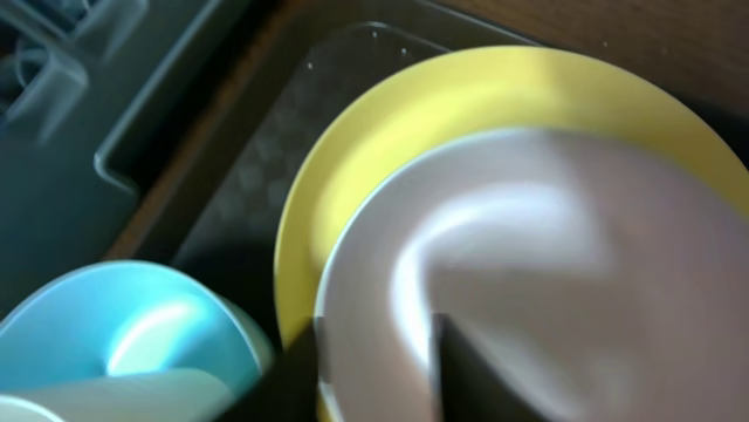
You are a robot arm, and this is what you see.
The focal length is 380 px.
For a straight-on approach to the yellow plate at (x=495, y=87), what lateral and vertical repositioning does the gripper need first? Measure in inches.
2.1 to the right, 2.0 up
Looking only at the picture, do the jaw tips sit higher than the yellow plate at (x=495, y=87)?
no
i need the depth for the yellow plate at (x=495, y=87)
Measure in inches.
6.4
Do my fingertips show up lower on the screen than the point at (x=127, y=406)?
no
